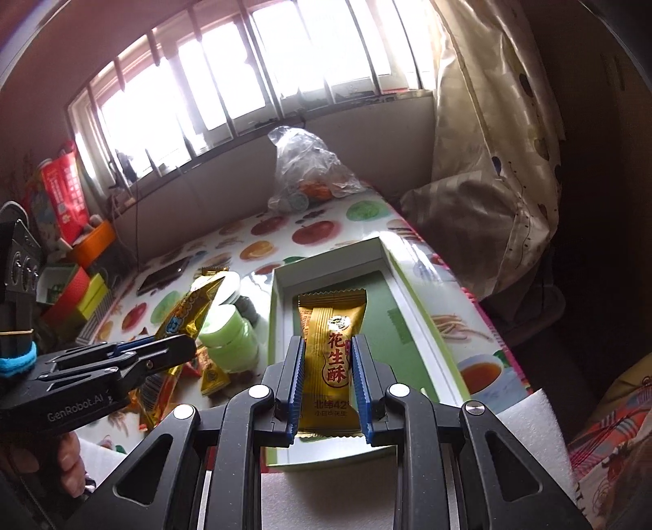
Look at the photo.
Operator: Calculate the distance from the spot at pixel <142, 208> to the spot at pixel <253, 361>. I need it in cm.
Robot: That's roughly 70.4 cm.
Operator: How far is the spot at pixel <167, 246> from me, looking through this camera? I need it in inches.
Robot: 27.3 in or so.
